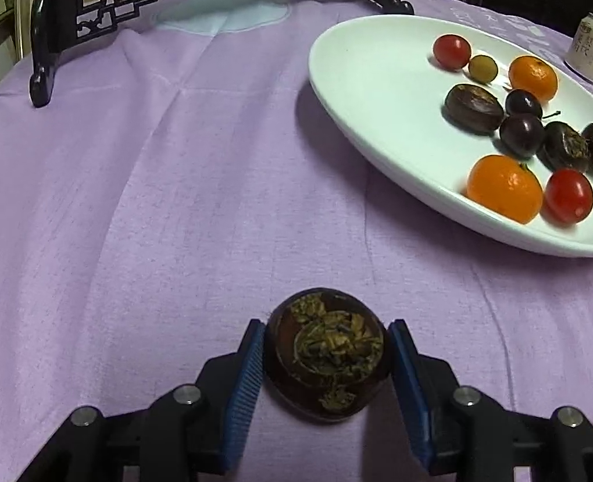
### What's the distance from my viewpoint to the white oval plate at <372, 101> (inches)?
roughly 8.4 inches

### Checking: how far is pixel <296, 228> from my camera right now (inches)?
roughly 6.3 inches

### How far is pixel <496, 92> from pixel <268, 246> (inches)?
roughly 9.2 inches

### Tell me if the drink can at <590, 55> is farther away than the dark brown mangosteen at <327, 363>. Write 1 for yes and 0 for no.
1

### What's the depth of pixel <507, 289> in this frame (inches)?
roughly 5.7 inches

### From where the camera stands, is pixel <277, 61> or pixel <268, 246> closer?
pixel <268, 246>

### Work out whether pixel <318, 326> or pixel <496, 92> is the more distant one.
pixel <496, 92>

